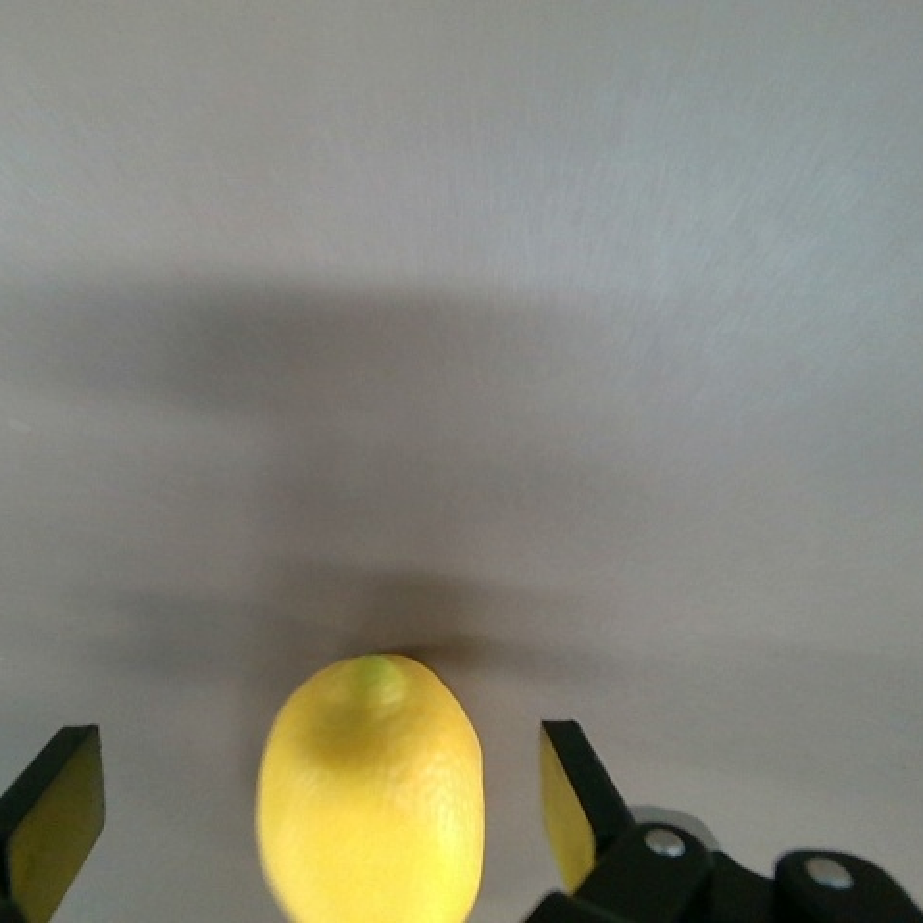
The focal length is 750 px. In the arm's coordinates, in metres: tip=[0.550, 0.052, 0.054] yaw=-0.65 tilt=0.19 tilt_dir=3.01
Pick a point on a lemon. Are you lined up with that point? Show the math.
Lemon: at (370, 789)
Spot straight below the gripper: (354, 650)
Offset right in the picture ≈ 0.008 m
Offset up in the picture ≈ -0.023 m
Picture right, in the arm's axes = (cos(yaw), sin(yaw)) = (cos(-0.65), sin(-0.65)) = (0.796, -0.605)
Picture up, in the arm's axes = (-sin(yaw), cos(yaw)) = (0.605, 0.796)
Move = offset right × picture right + offset up × picture up = 0.008 × (0.796, -0.605) + (-0.023) × (0.605, 0.796) = (-0.008, -0.023) m
Target = tip + move = (0.550, 0.052) + (-0.008, -0.023) = (0.542, 0.029) m
Length of the move = √((-0.008)² + (-0.023)²) = 0.024 m
Lined up (within 0.02 m)? 0.024 ≥ 0.02, so no
